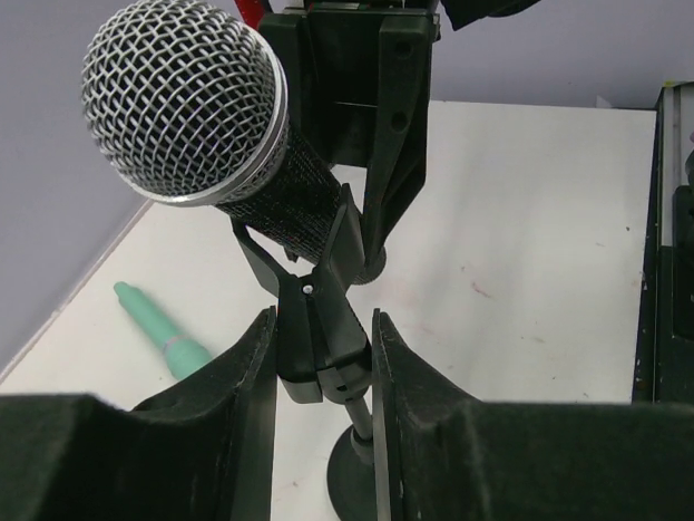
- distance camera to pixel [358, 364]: 14 centimetres
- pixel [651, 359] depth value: 40 centimetres
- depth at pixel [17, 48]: 54 centimetres
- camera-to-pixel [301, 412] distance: 45 centimetres
